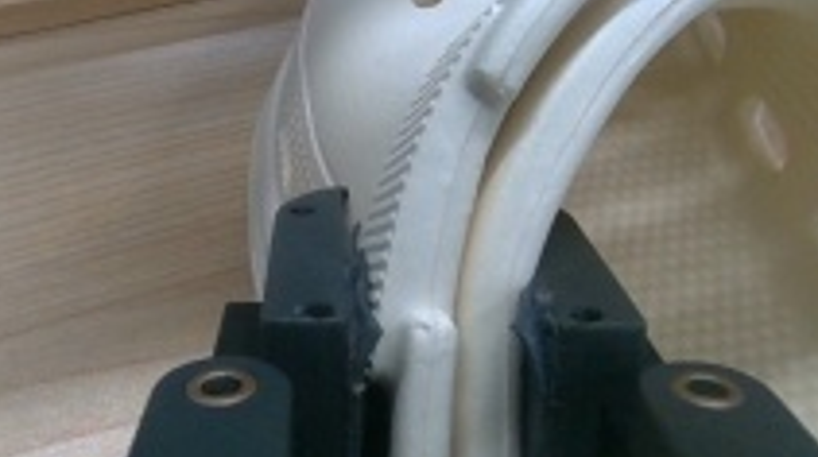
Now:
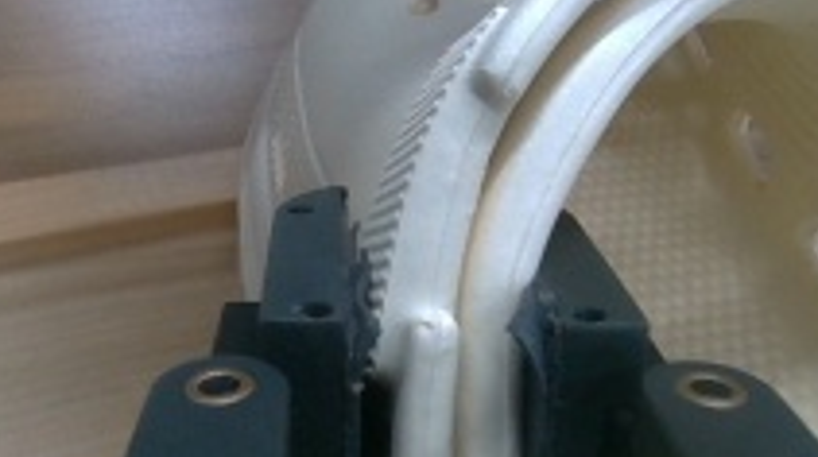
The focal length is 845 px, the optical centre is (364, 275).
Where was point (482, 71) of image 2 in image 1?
moved
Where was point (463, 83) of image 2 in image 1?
moved
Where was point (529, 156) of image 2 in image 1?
moved
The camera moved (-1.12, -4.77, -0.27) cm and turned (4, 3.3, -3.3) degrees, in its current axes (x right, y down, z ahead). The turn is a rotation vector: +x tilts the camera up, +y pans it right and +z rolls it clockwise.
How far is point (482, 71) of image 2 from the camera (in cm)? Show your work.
Match in image 1: it moved, so can't triangulate
Estimated depth ≈ 9.0 cm
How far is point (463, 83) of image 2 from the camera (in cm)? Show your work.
Match in image 1: it moved, so can't triangulate
Estimated depth ≈ 9.2 cm
